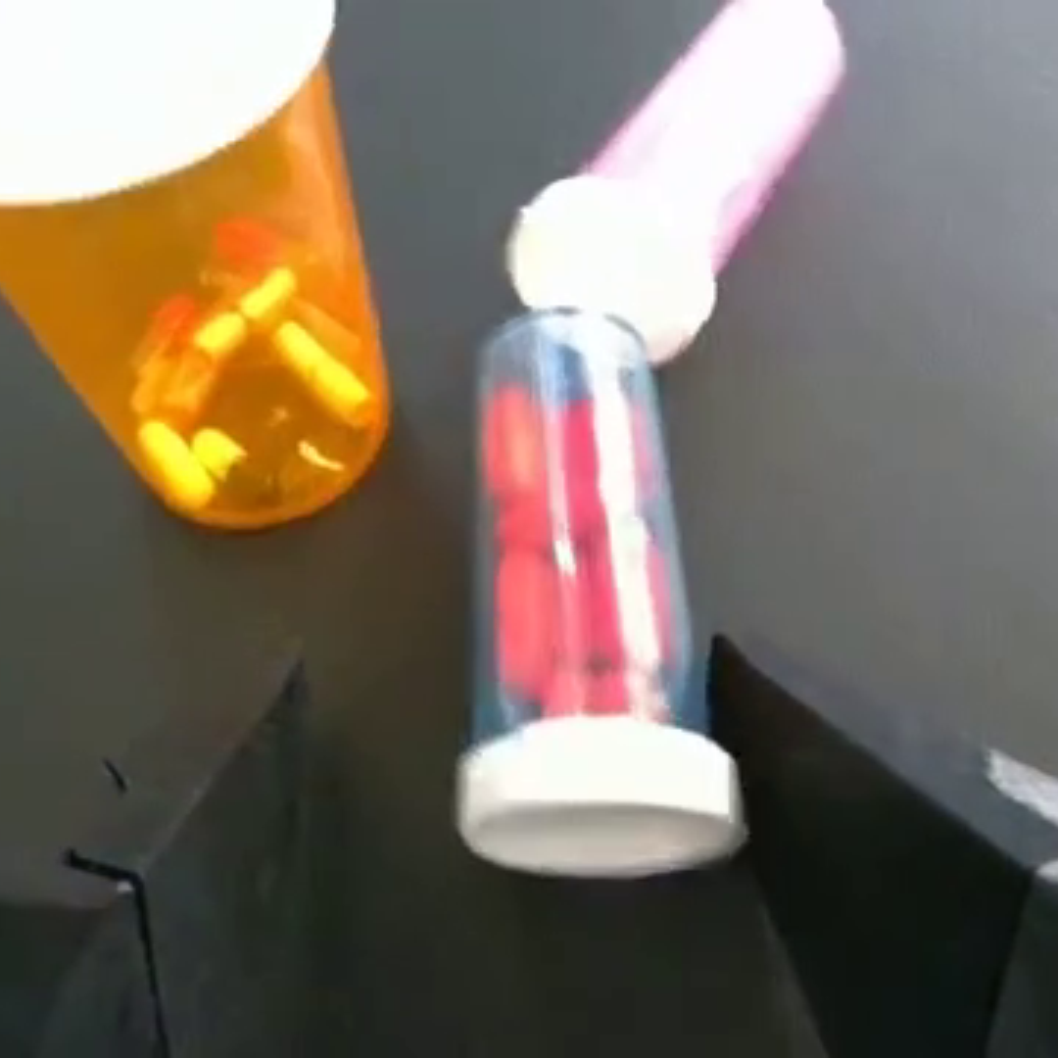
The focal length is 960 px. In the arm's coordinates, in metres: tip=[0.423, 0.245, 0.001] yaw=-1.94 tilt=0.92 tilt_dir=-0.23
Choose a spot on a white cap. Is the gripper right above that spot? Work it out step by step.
White cap: pixel (601, 794)
Going straight down, the gripper lands at: (532, 685)
Offset right in the image ≈ 0.007 m
Offset up in the image ≈ -0.018 m
Image right, in the arm's axes = (cos(yaw), sin(yaw)) = (cos(-1.94), sin(-1.94)) = (-0.361, -0.933)
Image up, in the arm's axes = (-sin(yaw), cos(yaw)) = (0.933, -0.361)
Move = offset right × image right + offset up × image up = 0.007 × (-0.361, -0.933) + (-0.018) × (0.933, -0.361) = (-0.019, 0.000) m
Target = tip + move = (0.423, 0.245) + (-0.019, 0.000) = (0.404, 0.245) m
Distance to move = √((-0.019)² + 0.000²) = 0.019 m
Lined up (within 0.02 m)? 0.019 < 0.02, so yes
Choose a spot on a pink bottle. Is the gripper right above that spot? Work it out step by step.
Pink bottle: pixel (627, 233)
Going straight down, the gripper lands at: (532, 685)
Offset right in the image ≈ 0.016 m
Offset up in the image ≈ 0.056 m
Image right, in the arm's axes = (cos(yaw), sin(yaw)) = (cos(-1.94), sin(-1.94)) = (-0.361, -0.933)
Image up, in the arm's axes = (-sin(yaw), cos(yaw)) = (0.933, -0.361)
Move = offset right × image right + offset up × image up = 0.016 × (-0.361, -0.933) + 0.056 × (0.933, -0.361) = (0.046, -0.035) m
Target = tip + move = (0.423, 0.245) + (0.046, -0.035) = (0.469, 0.210) m
Distance to move = √(0.046² + (-0.035)²) = 0.058 m
Lined up (within 0.02 m)? 0.058 ≥ 0.02, so no
